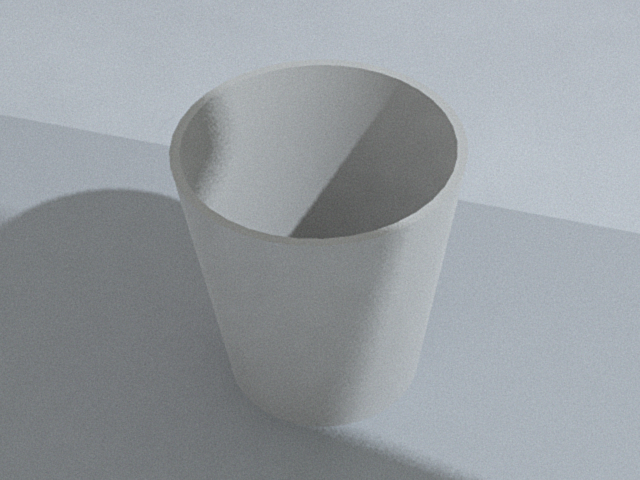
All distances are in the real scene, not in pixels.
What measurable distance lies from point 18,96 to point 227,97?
0.173m

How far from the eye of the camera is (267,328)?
18.39 inches

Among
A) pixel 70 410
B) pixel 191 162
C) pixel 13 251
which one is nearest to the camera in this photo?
pixel 191 162

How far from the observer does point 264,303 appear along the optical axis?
1.502ft

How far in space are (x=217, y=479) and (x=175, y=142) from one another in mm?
104

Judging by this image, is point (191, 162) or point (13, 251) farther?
point (13, 251)

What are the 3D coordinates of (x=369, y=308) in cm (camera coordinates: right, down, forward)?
(1.4, 2.0, 45.8)

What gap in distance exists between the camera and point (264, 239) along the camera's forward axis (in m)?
0.435

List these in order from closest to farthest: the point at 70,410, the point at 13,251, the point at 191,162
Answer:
the point at 191,162
the point at 70,410
the point at 13,251

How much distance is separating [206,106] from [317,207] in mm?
61

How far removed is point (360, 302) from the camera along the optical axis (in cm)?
45.5

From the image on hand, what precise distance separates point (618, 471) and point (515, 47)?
225 mm

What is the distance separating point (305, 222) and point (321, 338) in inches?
2.76

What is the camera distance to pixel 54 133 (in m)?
0.616

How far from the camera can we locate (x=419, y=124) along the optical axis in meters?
0.489

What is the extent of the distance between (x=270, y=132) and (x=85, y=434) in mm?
111

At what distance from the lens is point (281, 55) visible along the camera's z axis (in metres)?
0.652

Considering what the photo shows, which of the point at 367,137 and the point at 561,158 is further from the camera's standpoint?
the point at 561,158

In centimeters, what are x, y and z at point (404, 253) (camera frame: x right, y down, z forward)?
(2.4, 0.4, 44.7)

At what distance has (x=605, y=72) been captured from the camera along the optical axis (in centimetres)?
63.8

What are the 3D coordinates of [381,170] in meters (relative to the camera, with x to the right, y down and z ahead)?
(0.020, -0.022, 0.509)

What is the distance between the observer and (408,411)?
1.656 feet
